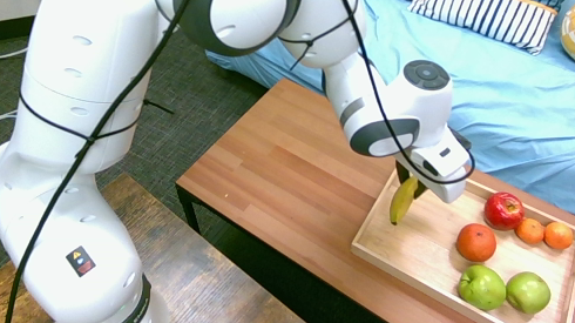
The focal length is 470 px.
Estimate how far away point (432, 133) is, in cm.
77.5
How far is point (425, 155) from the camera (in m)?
0.797
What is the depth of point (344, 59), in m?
0.560
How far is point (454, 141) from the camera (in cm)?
80.6
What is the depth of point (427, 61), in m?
0.739
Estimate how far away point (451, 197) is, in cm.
82.8
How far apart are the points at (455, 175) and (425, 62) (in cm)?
21.0
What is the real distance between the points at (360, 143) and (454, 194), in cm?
22.6
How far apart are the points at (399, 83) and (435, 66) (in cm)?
6.5
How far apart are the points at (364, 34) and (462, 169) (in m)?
0.387
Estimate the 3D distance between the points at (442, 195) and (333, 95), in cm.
27.3
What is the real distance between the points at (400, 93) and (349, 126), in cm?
9.6
